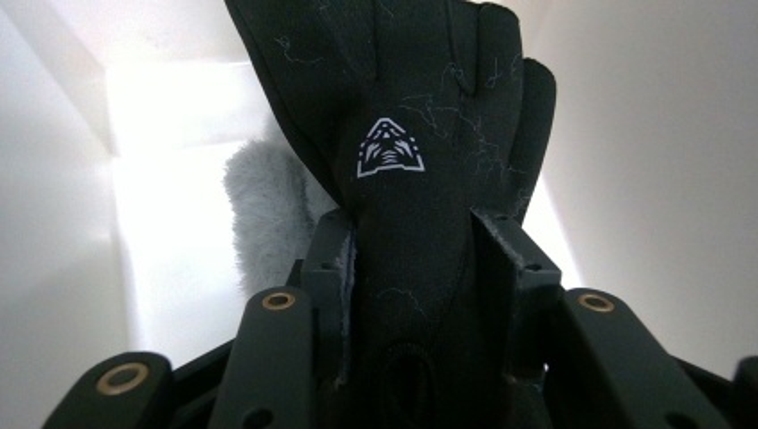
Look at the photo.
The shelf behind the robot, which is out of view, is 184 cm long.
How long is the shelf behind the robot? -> 184 cm
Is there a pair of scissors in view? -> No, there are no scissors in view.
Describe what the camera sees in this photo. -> A dark gripper is holding a black glove with a pale printed logo and some stray threads on it. Behind the glove is a fuzzy grey item, and the surroundings are white, like the inside of a bin or box.
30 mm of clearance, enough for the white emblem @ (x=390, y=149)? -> yes
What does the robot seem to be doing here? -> It seems to be picking up or putting down a black glove in a white container.
